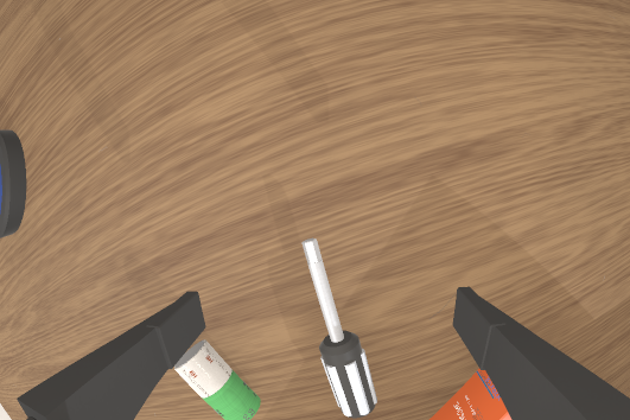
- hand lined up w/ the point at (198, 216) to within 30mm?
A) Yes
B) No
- B
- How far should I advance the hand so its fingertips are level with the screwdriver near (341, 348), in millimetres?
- 18mm
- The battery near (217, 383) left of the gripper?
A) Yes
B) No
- A
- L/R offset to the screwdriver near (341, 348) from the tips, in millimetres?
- 6mm to the right
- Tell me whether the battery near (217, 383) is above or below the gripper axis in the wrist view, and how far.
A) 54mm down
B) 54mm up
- A
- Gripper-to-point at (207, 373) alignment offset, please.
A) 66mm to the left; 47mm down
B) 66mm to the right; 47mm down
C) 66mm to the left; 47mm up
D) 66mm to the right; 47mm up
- A
